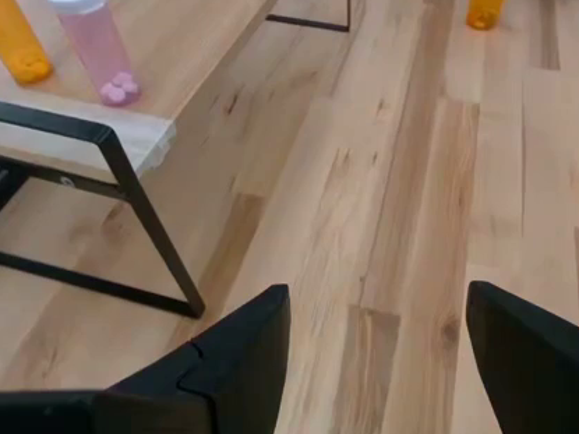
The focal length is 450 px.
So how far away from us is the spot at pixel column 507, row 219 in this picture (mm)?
375 mm
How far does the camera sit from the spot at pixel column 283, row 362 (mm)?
96 mm
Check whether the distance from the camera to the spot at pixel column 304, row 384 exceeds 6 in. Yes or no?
Yes
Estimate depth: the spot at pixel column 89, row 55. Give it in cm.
24.3 cm
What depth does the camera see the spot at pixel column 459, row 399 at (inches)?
11.4 in
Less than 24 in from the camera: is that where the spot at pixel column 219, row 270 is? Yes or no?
Yes
